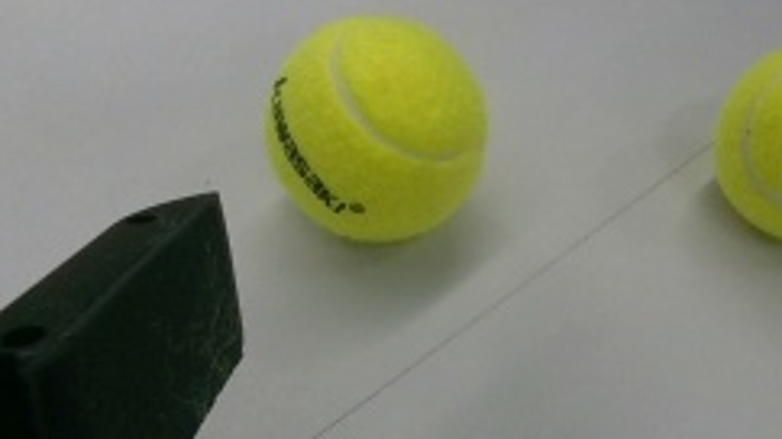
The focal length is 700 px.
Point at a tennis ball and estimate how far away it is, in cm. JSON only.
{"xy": [373, 133], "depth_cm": 18.3}
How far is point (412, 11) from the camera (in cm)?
30.7
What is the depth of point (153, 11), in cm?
29.5
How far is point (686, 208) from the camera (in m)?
0.250
